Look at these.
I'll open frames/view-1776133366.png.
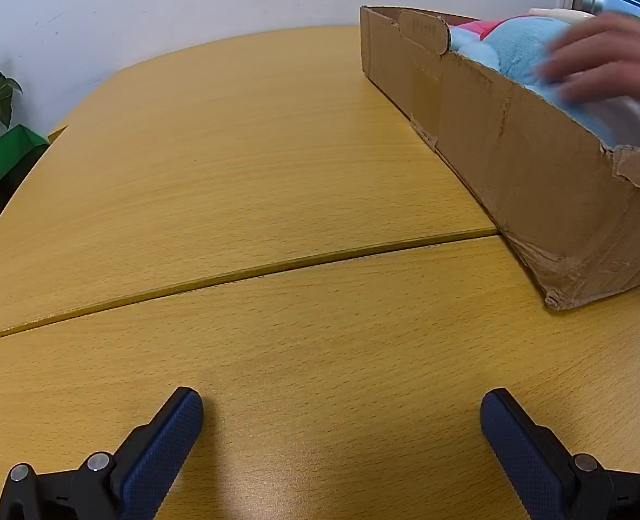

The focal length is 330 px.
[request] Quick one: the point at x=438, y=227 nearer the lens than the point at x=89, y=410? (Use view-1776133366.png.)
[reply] no
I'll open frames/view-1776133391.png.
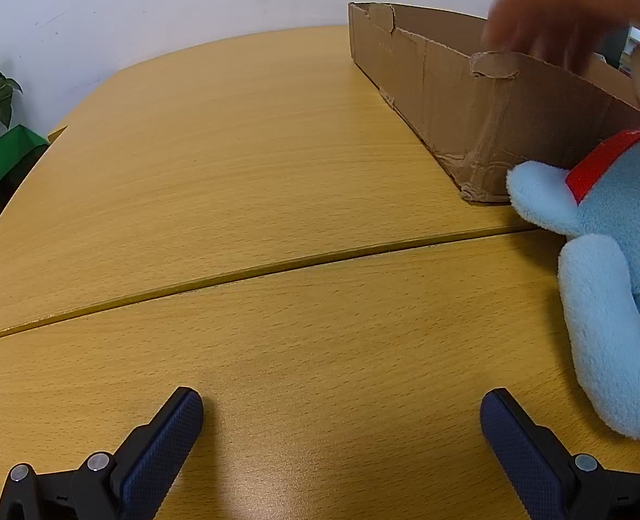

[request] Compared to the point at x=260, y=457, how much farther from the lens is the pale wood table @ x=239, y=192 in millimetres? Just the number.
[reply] 91
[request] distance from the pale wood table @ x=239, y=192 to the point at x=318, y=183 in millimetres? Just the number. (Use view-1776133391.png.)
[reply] 45
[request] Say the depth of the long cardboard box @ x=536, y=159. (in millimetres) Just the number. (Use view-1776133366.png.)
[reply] 116
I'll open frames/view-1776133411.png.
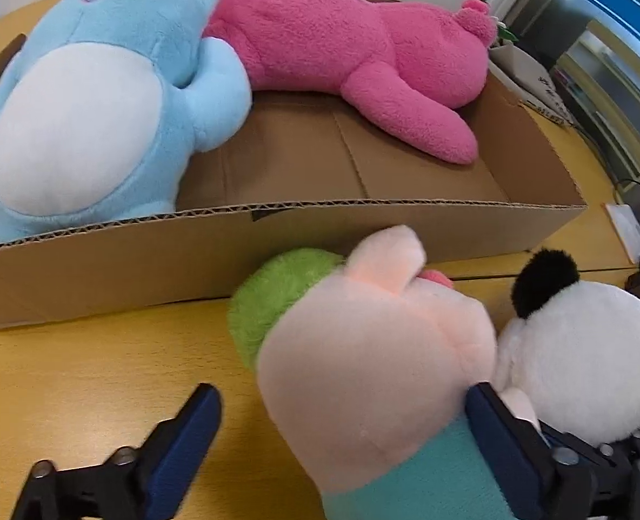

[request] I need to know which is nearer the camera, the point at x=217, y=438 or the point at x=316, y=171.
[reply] point at x=217, y=438
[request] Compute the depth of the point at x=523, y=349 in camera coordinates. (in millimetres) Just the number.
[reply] 139
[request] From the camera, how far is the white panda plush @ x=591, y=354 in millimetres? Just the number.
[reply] 113
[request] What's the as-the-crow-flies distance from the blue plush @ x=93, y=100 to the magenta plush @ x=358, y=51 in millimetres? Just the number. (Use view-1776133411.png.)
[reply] 202
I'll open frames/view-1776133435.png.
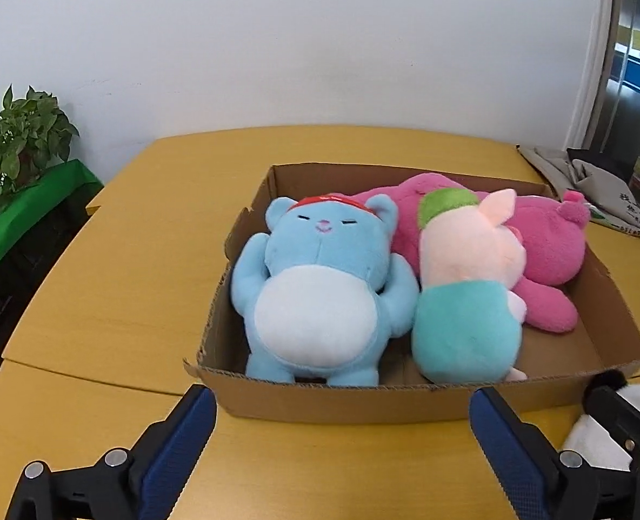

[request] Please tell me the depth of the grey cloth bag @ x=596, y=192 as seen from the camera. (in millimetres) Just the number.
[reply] 538
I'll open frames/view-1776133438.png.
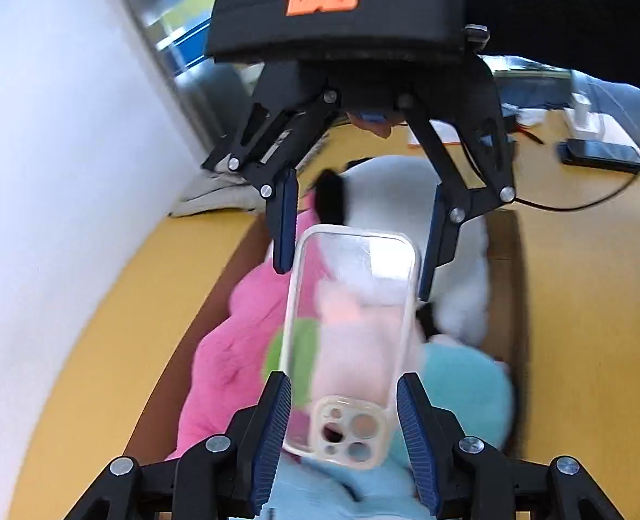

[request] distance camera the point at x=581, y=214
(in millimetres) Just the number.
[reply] 369
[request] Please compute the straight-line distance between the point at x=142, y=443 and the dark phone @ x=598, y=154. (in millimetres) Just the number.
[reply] 806
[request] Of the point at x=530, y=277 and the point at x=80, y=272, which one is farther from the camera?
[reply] point at x=80, y=272
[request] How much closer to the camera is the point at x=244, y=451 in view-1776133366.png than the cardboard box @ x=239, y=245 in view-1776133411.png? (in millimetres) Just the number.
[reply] 39
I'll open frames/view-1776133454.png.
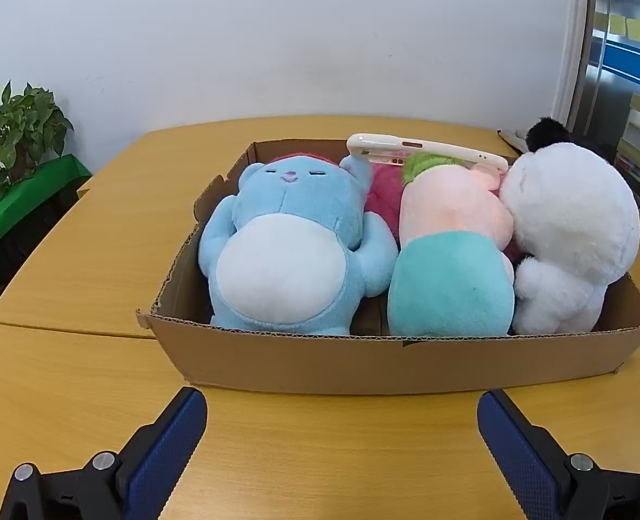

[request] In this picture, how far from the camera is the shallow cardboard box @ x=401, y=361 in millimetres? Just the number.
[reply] 205
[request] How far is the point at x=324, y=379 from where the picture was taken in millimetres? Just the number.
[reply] 226
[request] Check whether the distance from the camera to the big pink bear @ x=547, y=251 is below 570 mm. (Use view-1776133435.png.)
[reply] yes
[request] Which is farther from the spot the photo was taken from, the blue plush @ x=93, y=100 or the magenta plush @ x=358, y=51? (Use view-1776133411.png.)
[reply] magenta plush
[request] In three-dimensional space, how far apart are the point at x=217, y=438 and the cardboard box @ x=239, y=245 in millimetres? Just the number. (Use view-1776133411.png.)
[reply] 95
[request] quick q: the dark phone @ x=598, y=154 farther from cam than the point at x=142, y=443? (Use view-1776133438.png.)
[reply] yes
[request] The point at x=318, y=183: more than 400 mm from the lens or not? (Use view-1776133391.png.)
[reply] no
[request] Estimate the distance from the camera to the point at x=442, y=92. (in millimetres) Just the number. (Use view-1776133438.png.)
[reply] 132
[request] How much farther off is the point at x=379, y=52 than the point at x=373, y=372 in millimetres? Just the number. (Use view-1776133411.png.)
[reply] 135
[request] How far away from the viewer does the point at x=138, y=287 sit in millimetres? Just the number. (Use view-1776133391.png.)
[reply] 142
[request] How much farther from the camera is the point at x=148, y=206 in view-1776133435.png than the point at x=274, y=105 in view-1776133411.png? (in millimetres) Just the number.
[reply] 306
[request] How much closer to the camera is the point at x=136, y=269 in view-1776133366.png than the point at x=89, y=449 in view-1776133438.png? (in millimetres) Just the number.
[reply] 231
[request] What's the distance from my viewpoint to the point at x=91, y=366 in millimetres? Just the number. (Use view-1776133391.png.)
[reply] 115
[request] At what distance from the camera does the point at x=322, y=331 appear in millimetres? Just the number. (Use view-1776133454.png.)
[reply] 237
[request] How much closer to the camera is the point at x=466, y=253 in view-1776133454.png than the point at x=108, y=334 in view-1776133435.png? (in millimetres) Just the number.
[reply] 128
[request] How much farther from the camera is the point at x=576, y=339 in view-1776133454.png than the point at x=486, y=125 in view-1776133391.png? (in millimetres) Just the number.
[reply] 47
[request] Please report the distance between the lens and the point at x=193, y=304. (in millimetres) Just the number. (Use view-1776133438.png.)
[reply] 529
